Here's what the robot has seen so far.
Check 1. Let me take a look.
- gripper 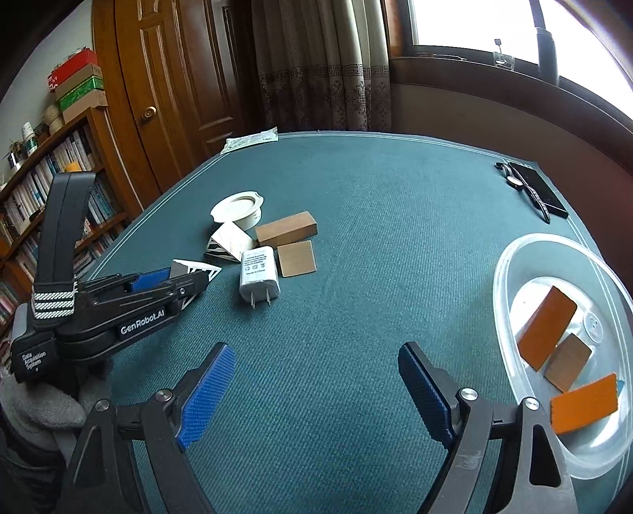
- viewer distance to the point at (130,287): 165mm
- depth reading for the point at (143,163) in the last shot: 840mm
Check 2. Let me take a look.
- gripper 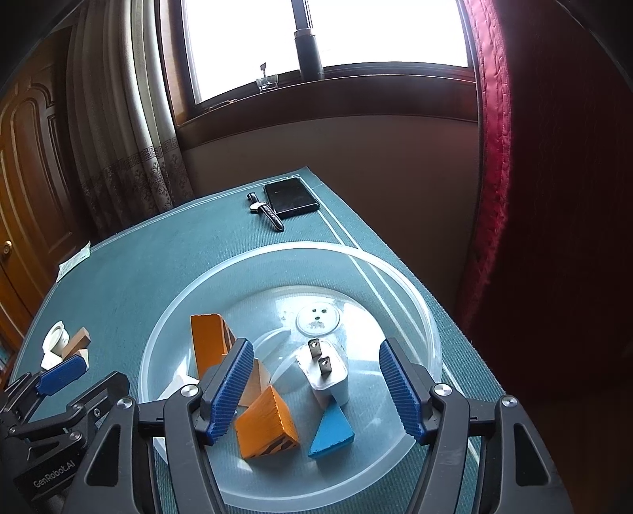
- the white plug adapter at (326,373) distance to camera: 124mm
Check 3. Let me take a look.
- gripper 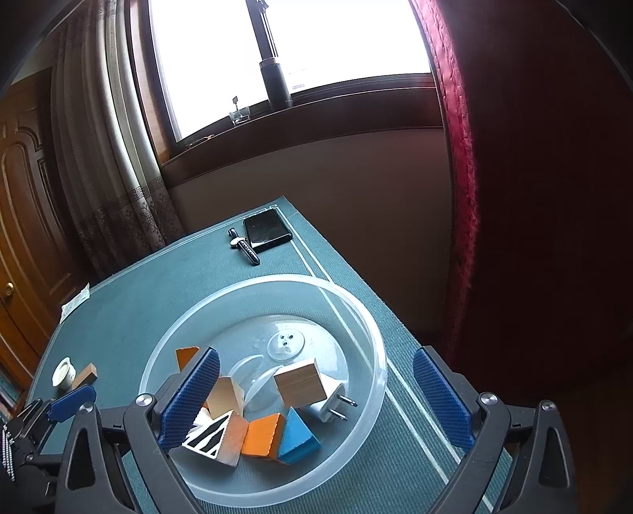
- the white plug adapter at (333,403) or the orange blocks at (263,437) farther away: The white plug adapter
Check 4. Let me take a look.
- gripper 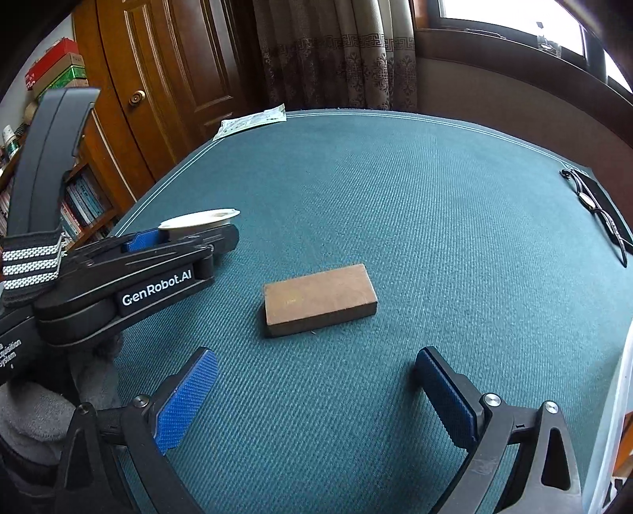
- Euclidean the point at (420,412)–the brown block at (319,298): 78mm
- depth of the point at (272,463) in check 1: 112mm
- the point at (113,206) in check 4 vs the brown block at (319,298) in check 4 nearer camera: The brown block at (319,298) in check 4
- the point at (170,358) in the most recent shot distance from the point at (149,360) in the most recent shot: 22mm
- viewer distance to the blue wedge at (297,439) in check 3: 126mm
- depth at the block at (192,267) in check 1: 193mm
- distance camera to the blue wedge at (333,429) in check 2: 111mm
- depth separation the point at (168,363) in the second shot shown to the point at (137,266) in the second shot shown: 167mm
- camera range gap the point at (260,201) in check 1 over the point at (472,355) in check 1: 124mm
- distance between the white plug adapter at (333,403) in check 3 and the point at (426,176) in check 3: 611mm
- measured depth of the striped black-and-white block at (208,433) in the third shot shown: 134mm
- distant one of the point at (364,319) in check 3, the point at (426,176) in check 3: The point at (426,176) in check 3
